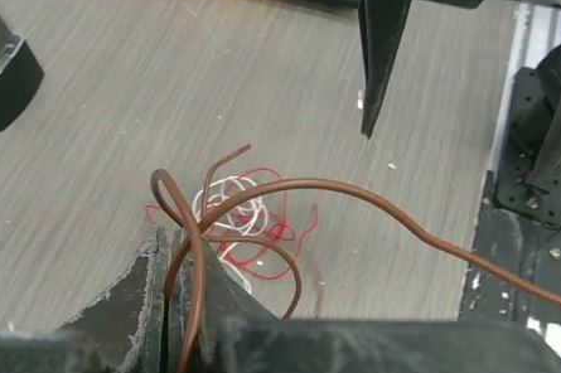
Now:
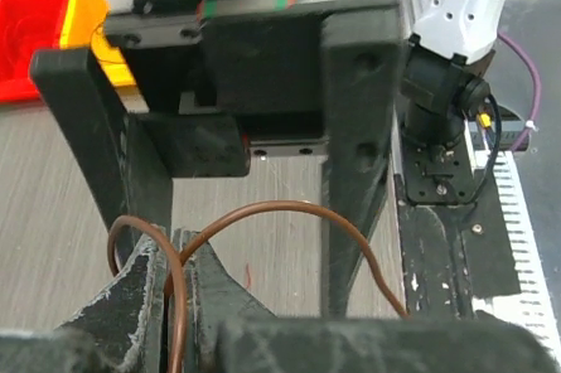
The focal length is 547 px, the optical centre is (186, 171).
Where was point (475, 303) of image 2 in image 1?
[530, 321]
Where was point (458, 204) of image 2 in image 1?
[543, 223]
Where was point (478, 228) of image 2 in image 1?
[556, 253]
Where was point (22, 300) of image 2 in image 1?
[74, 159]
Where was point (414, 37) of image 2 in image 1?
out of view
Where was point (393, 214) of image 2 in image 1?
[475, 209]
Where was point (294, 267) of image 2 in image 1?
[361, 225]
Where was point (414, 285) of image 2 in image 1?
[474, 284]
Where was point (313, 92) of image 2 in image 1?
moved
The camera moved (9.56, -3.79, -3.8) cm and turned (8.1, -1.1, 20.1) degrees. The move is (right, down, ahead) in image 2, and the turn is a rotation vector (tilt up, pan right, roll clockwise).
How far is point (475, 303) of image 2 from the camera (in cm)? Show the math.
In image 1: (530, 321)
Lens distortion: small
Corrected for the turn = (530, 321) rotated by (-8.1, 1.1, -20.1) degrees = (603, 270)
Disparity in x = 603 - 475 = 128 px
Pixels from centre = 603 - 186 = 417 px
Depth = (focal length * move right - pixels from centre * move ahead) / disparity = (547 * 9.56 - 417 * (-3.8)) / 128 = (5229.32 - (-1584.6)) / 128 = 6813.92 / 128 = 53.2 cm
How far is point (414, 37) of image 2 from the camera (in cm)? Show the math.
In image 1: out of view, so can't triangulate
Depth by eye ~ 53.1 cm
